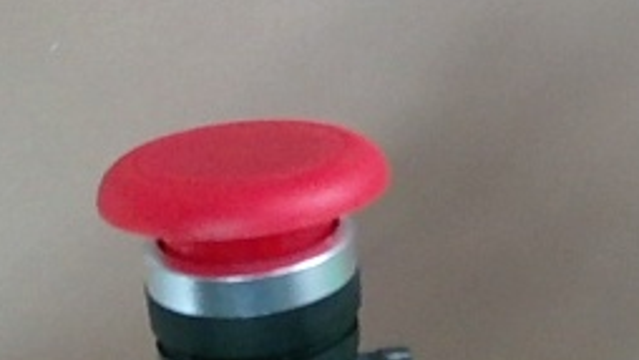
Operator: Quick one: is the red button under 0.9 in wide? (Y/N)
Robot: N.
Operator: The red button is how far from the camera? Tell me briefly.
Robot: Somewhere near 4.8 in.
